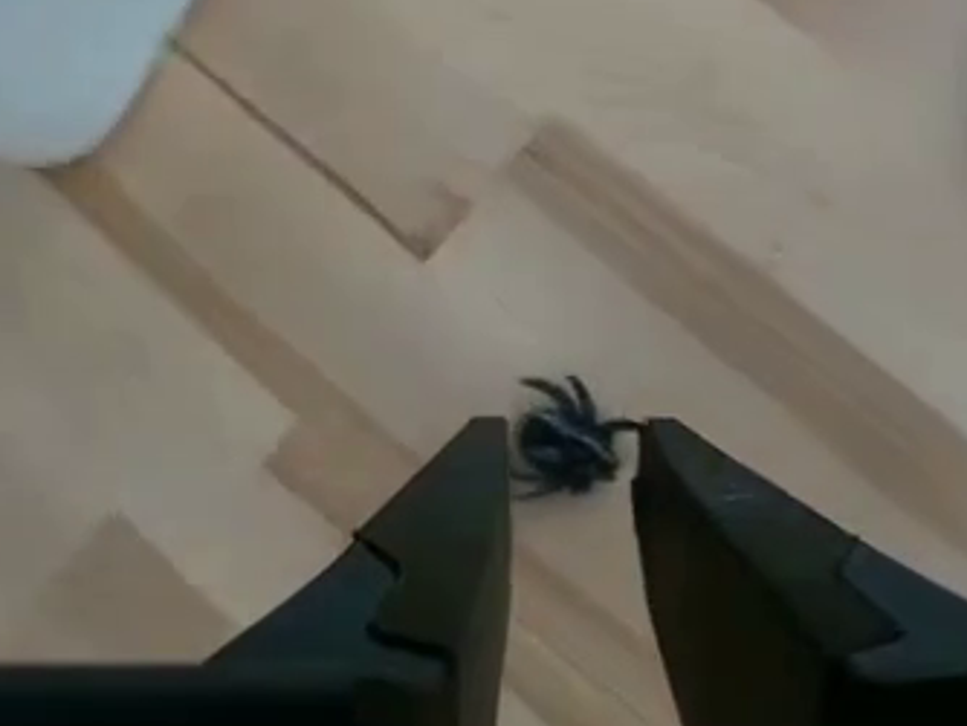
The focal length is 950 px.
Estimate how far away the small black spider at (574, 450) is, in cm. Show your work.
Actual size ≈ 2.4 cm
Edges: (574, 377), (574, 493)
Size in pixels = 493 - 377 = 116 px
Distance from the camera = focal length × actual size / size in pixels = 950 × 2.4 / 116 = 19.7 cm
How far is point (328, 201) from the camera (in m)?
0.209
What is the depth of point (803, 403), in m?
0.189
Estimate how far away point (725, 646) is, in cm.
7.8
